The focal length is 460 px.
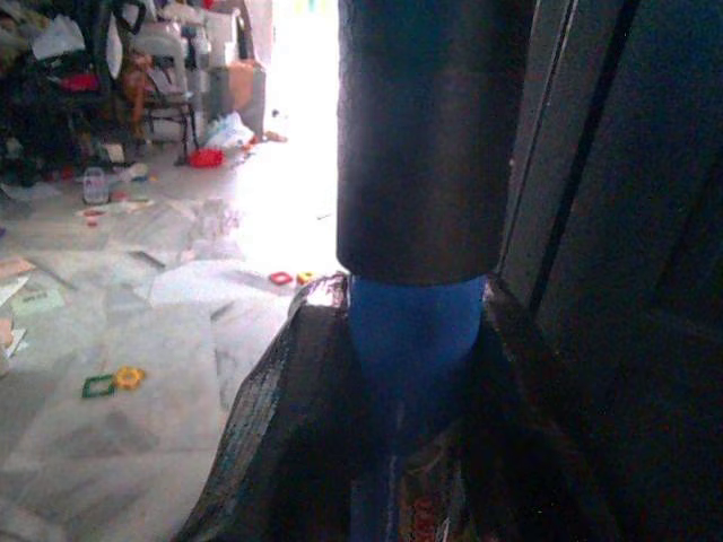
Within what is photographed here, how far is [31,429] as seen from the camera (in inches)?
39.45

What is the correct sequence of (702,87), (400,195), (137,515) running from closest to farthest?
1. (400,195)
2. (702,87)
3. (137,515)

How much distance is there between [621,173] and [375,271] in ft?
1.757

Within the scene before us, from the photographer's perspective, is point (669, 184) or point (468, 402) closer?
point (468, 402)

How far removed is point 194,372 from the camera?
1.204m

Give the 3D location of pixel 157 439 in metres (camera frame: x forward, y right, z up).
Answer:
(1.008, -0.447, -0.389)

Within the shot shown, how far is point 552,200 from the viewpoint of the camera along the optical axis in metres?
0.540

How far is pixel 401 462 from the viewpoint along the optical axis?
0.074m

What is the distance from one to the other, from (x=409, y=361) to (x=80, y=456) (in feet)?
3.724

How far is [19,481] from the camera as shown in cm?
90.0

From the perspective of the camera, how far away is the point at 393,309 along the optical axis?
64 millimetres

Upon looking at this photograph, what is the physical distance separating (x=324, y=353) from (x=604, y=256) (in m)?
0.562

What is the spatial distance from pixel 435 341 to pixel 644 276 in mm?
559

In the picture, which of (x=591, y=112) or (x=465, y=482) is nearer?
(x=465, y=482)

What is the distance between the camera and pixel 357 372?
0.069 metres

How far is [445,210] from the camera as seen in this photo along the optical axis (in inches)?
2.32

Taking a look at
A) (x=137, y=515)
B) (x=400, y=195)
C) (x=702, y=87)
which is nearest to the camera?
(x=400, y=195)

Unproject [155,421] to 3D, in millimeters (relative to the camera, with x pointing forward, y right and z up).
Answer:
(1051, -472, -365)

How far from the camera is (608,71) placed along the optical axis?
0.473 metres

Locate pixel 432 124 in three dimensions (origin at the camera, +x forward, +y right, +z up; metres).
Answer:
(0.057, 0.009, 0.017)

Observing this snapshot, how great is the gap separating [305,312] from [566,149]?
0.513 meters

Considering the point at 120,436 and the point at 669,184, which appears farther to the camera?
the point at 120,436

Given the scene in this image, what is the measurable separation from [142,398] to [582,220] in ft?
3.417
